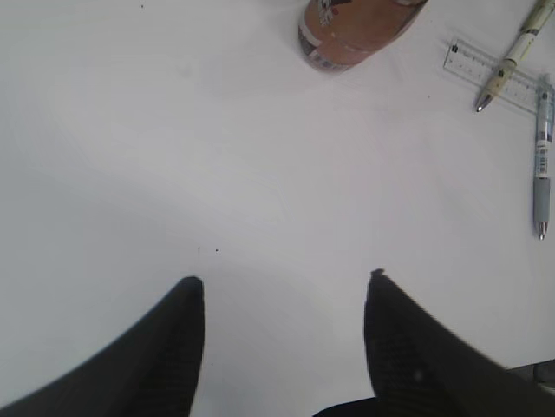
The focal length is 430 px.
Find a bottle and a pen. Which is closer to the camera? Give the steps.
Bottle: at (342, 32), depth ≈ 26.1 cm
Pen: at (546, 93), depth ≈ 38.4 cm
Depths: 26.1 < 38.4
Answer: bottle
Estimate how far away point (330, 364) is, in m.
0.330
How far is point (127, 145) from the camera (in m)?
0.287
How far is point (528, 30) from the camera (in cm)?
37.5
